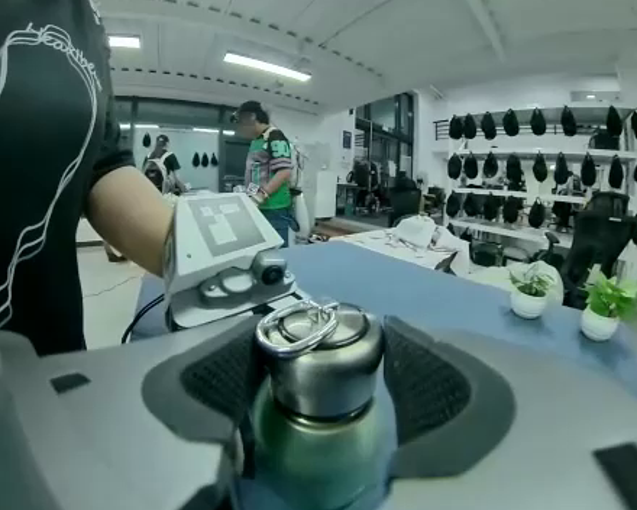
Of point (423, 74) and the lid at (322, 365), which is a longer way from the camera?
point (423, 74)
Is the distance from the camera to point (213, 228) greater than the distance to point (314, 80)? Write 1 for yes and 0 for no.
0
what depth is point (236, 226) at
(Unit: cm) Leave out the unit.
16.2
